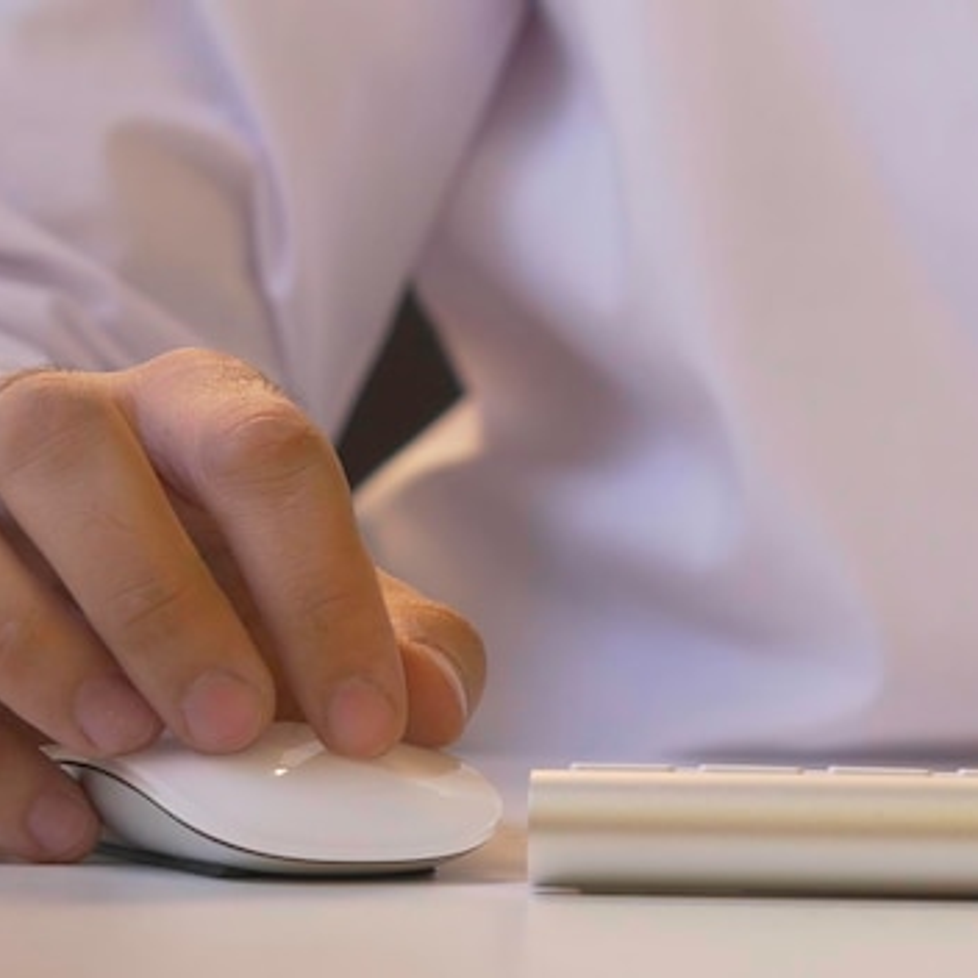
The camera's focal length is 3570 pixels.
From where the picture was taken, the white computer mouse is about 54.1 cm away.
